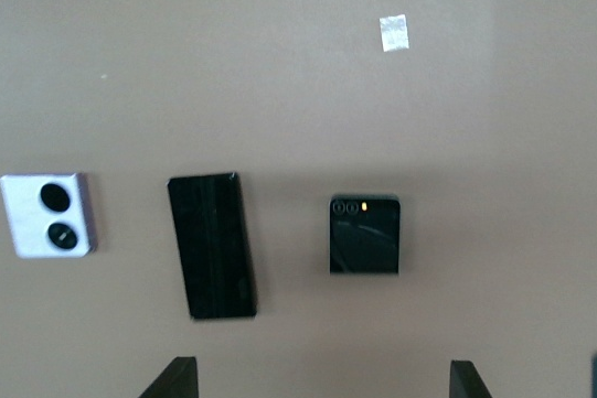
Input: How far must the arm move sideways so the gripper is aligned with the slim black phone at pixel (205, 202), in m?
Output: Probably 0.137m to the left.
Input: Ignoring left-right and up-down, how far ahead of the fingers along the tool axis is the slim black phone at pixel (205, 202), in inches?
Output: About 10.6in, forward only.
